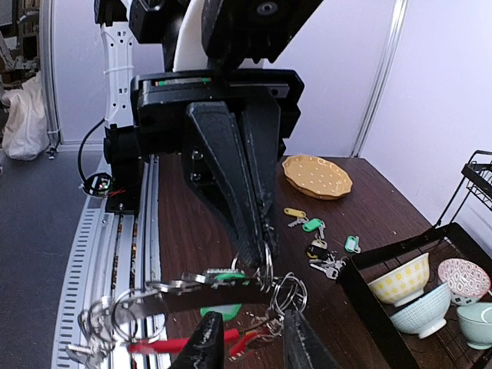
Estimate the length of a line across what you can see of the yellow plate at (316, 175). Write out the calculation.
True span ≈ 19.1 cm
Edges: (282, 166), (350, 189)
Span in the image = √((350 - 282)² + (189 - 166)²) = 72 px
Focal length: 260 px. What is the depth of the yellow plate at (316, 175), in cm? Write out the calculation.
Depth = focal length · true span / span in the image = 260 · 19.1 / 72 = 69.0 cm
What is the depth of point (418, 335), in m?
0.32
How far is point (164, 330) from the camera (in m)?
0.30
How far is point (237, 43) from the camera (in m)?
0.09
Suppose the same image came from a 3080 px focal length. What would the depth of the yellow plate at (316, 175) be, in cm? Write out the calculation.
Depth = focal length · true span / span in the image = 3080 · 19.1 / 72 = 817.1 cm
